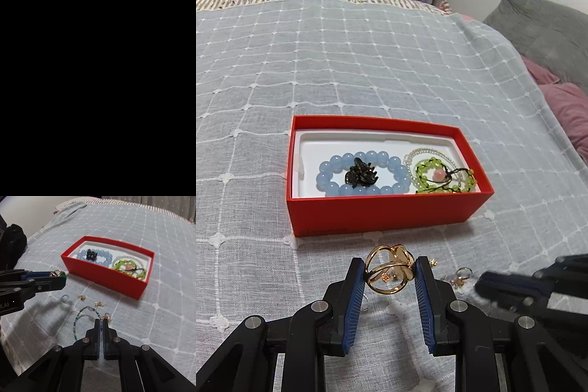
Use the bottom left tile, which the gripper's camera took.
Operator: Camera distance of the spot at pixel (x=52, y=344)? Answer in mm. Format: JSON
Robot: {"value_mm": 133}
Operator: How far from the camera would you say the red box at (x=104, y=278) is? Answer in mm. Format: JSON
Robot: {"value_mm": 169}
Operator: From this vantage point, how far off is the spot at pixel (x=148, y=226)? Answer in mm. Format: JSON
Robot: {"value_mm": 401}
